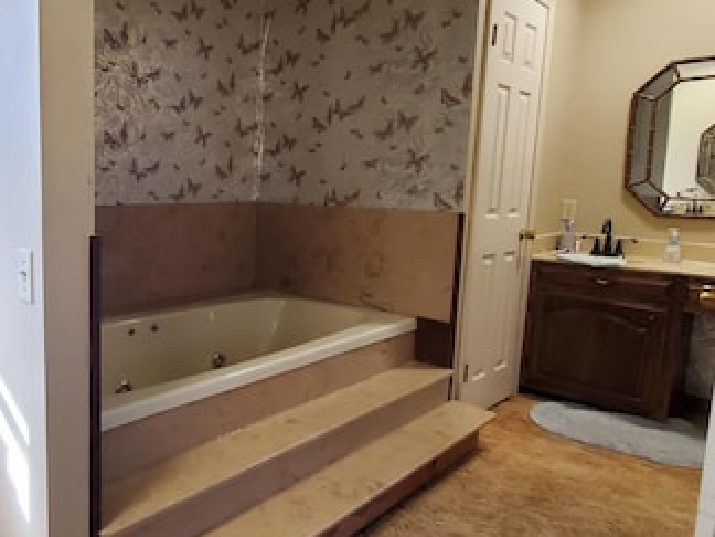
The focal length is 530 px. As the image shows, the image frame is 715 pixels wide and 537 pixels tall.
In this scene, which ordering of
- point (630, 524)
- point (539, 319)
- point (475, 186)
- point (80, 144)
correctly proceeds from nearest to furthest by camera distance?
point (80, 144)
point (630, 524)
point (475, 186)
point (539, 319)

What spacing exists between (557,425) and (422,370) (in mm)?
737

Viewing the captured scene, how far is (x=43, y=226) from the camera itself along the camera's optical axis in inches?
39.3

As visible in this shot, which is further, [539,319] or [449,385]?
[539,319]

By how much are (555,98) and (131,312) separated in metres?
2.63

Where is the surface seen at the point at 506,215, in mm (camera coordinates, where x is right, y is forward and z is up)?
(692, 2969, 282)

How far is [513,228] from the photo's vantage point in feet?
10.0

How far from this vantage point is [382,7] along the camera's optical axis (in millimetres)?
2672

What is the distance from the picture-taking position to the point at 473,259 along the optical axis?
2745 mm

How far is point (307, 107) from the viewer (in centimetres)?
297

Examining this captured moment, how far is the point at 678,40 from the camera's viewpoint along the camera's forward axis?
332 centimetres

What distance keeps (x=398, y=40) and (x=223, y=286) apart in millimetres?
1593

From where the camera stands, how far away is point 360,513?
1.86 metres

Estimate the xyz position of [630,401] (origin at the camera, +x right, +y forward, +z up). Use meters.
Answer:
(1.28, 3.17, -0.64)

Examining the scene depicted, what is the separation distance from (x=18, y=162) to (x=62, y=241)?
211 mm

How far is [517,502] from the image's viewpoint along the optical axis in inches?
88.8

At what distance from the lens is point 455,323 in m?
2.75

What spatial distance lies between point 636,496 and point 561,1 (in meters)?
2.42

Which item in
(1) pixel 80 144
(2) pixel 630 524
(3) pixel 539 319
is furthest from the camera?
(3) pixel 539 319

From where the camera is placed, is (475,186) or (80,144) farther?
(475,186)

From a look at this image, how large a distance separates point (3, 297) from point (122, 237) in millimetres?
1340

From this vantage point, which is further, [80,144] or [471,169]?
[471,169]

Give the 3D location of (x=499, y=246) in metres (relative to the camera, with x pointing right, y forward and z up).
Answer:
(0.65, 2.95, 0.13)
